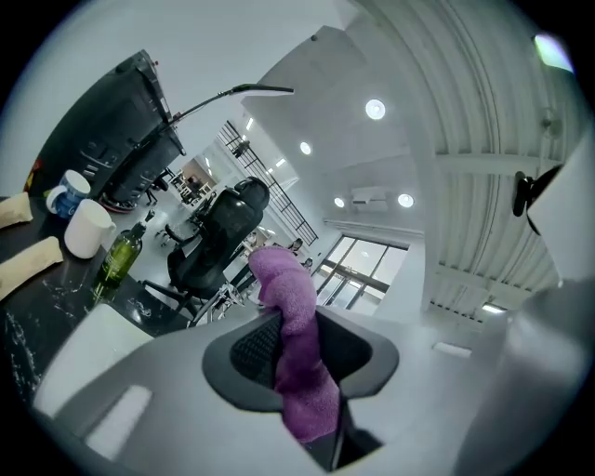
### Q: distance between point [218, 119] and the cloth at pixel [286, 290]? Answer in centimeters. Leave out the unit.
366.7

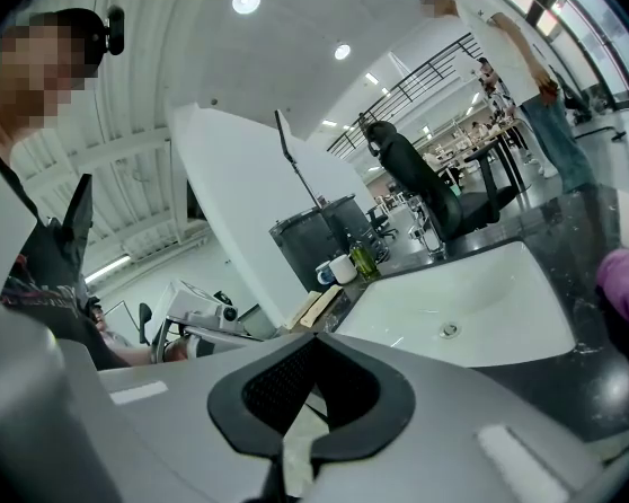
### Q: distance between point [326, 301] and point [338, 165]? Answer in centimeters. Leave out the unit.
397.7

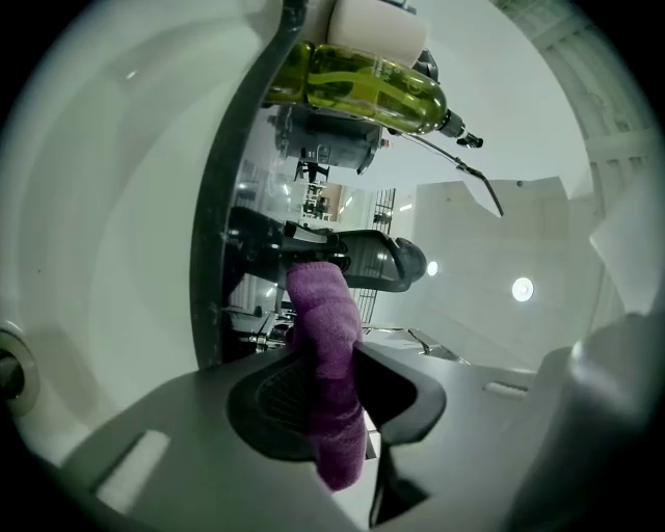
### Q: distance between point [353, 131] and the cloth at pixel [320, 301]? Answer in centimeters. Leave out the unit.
159.9

